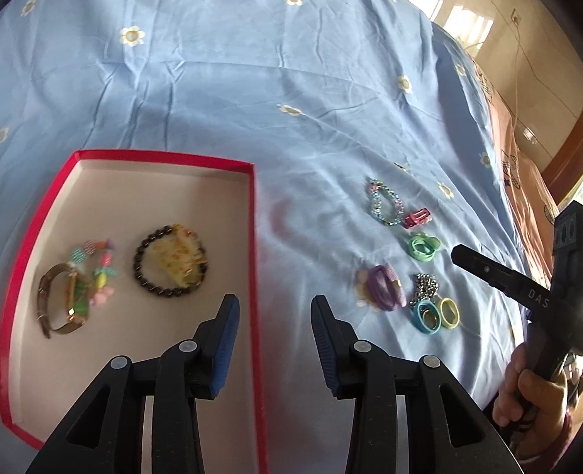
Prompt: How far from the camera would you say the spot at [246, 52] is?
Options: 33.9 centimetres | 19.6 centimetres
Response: 33.9 centimetres

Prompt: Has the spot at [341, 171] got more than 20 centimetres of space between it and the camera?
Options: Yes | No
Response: Yes

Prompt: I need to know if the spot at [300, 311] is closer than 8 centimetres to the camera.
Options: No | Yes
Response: No

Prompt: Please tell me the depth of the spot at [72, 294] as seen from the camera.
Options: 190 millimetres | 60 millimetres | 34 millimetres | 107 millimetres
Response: 107 millimetres

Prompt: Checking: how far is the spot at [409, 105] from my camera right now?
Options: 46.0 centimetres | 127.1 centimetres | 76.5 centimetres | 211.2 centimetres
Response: 46.0 centimetres

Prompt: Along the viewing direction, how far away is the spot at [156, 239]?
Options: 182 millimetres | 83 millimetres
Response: 182 millimetres

